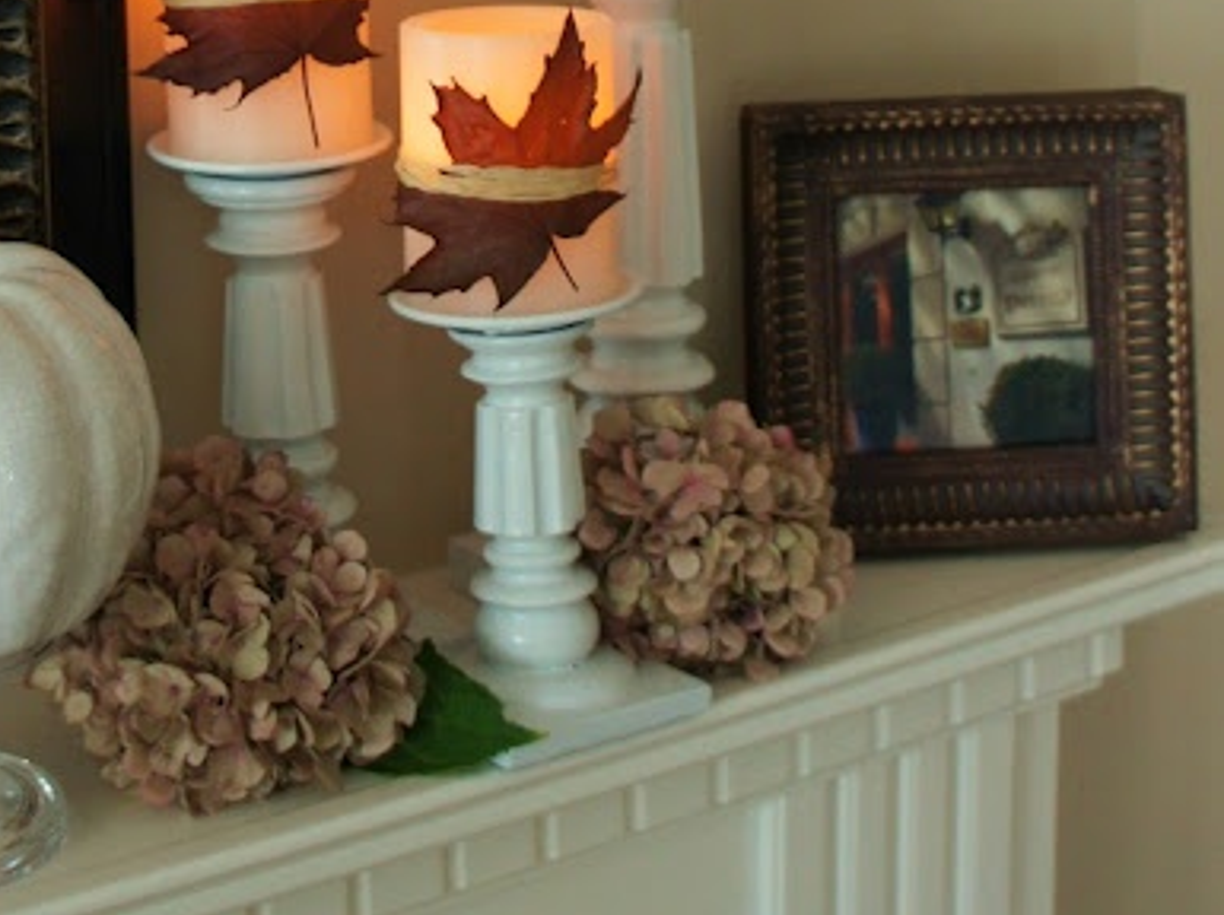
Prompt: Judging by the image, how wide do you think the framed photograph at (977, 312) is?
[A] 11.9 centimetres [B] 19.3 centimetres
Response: B

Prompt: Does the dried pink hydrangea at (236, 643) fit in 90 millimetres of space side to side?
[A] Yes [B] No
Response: B

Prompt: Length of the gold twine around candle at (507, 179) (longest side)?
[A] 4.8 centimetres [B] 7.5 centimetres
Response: B

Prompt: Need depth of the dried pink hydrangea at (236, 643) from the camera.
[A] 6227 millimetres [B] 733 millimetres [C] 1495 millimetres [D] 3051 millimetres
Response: C

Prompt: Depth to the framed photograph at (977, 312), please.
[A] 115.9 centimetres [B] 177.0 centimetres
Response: B

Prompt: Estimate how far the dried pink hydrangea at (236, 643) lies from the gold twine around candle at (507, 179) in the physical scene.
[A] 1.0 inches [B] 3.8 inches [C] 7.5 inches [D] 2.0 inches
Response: C

